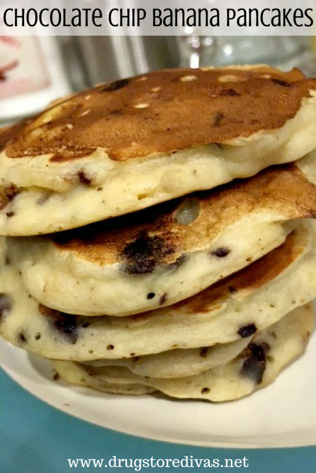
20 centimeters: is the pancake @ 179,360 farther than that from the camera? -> yes
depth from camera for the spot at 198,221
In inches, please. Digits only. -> 10.4
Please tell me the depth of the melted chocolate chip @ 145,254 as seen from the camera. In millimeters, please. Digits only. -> 259
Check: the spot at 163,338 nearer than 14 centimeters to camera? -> no
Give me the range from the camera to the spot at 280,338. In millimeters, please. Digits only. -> 301
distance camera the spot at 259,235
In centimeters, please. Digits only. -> 25.7
